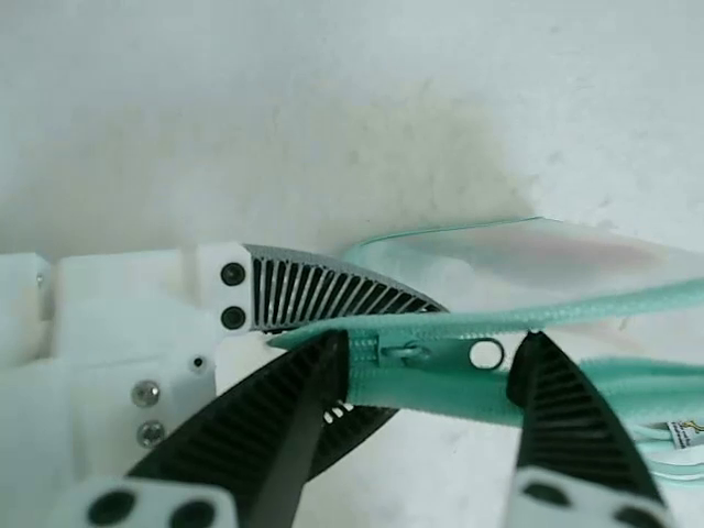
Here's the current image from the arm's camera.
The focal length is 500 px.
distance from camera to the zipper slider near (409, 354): 0.135 m.
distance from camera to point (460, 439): 0.288 m.
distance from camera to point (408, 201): 0.285 m.
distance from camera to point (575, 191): 0.283 m.
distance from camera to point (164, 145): 0.288 m.
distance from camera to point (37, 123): 0.286 m.
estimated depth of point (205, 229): 0.288 m.
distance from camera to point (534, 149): 0.283 m.
